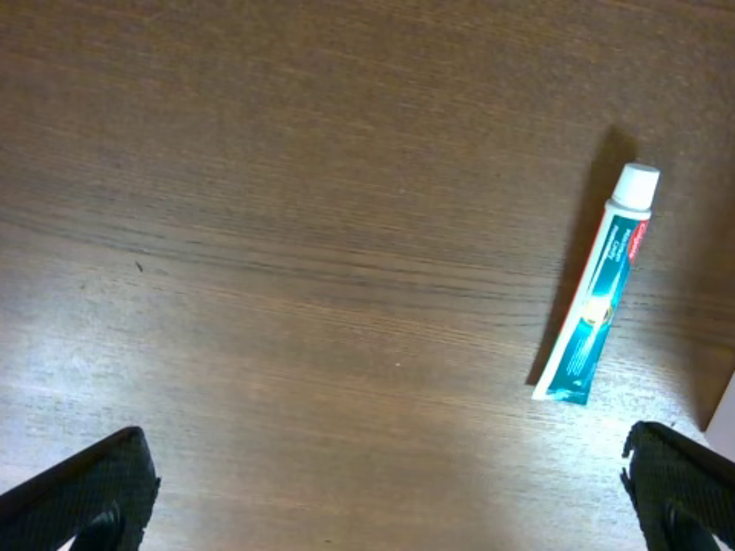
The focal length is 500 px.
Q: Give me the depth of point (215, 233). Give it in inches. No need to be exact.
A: I'd estimate 11 inches.
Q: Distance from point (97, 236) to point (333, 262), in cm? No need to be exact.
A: Approximately 13 centimetres.
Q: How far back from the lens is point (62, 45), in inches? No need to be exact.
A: Estimated at 9 inches.
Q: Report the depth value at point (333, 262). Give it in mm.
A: Its depth is about 274 millimetres.
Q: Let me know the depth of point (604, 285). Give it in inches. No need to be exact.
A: That's 10 inches.
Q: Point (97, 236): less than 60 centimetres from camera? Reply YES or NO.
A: YES
